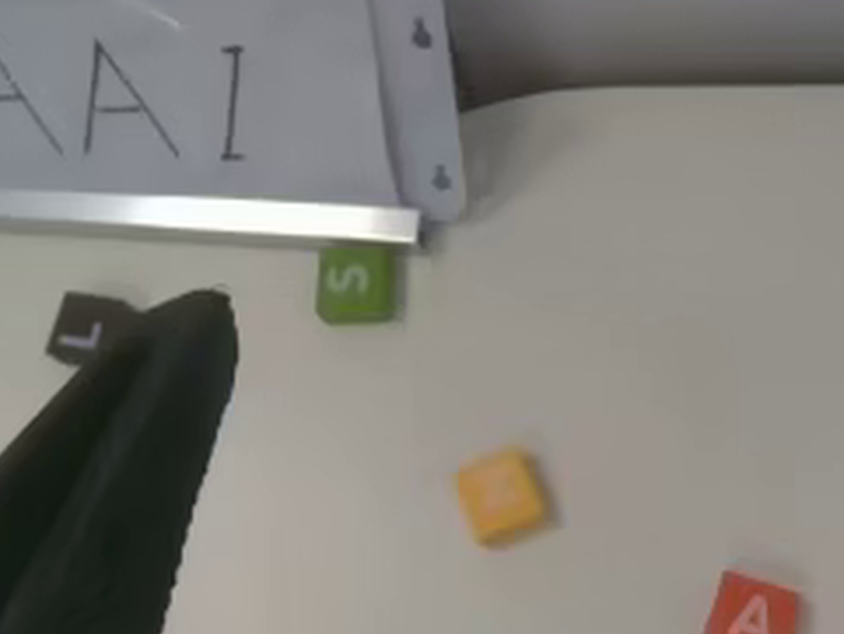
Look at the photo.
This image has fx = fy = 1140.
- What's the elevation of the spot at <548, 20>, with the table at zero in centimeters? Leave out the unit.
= 3.0
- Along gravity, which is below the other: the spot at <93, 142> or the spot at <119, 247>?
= spot at <119, 247>
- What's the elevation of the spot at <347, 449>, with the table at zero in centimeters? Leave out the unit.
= 0.0
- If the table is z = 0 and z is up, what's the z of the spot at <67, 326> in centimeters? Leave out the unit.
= 1.6
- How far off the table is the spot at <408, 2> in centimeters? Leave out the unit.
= 9.6
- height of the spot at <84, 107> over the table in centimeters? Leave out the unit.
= 5.6
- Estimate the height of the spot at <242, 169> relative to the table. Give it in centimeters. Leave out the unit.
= 3.2
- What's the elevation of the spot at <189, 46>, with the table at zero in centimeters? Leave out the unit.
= 8.3
